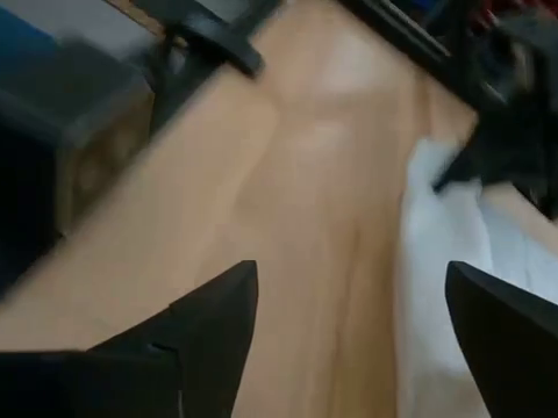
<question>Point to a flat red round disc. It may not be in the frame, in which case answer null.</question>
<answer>null</answer>
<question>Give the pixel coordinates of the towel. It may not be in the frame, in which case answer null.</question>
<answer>(436, 261)</answer>
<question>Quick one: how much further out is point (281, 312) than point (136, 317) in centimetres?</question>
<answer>2.8 cm</answer>
